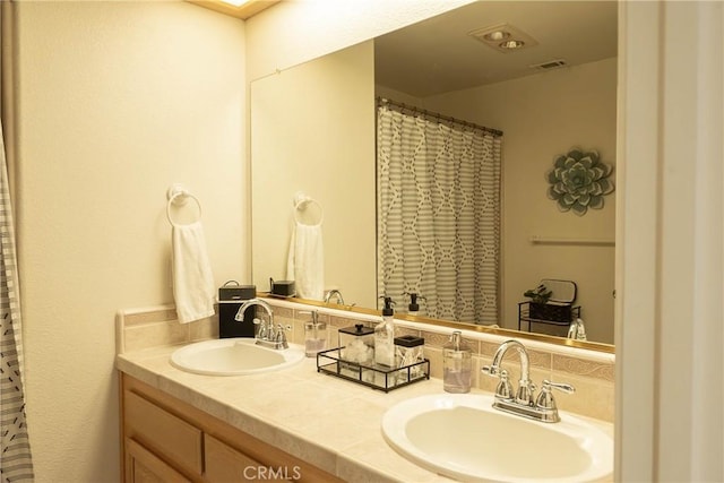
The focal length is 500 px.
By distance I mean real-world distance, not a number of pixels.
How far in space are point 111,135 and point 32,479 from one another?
1.17 m

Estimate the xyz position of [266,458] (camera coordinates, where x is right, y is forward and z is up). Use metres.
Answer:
(-0.23, 1.18, -0.51)

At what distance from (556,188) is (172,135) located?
1443 mm

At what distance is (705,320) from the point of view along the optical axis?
404 mm

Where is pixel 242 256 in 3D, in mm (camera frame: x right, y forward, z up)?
(-529, 2205, -65)

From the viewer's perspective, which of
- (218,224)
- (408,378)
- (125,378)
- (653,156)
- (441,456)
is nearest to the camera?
(653,156)

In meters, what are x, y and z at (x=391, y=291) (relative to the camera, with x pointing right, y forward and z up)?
(0.10, 1.67, -0.17)

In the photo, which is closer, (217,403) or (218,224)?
(217,403)

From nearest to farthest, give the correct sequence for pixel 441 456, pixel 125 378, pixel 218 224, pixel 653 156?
pixel 653 156 → pixel 441 456 → pixel 125 378 → pixel 218 224

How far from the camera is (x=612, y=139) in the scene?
119cm

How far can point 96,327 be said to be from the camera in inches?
69.5

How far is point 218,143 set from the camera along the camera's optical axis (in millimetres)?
2109

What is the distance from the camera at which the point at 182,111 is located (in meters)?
1.98

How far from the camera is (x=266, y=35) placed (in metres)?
2.12

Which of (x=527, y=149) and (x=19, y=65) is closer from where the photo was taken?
(x=527, y=149)

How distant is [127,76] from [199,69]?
303 mm

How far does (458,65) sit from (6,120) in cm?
145

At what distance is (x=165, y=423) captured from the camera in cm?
154

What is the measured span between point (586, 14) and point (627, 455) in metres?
1.11

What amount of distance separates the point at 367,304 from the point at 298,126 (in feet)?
2.62

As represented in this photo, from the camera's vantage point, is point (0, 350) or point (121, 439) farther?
point (121, 439)

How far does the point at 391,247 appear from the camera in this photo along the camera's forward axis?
1.68 meters

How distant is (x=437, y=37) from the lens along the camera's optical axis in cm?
154
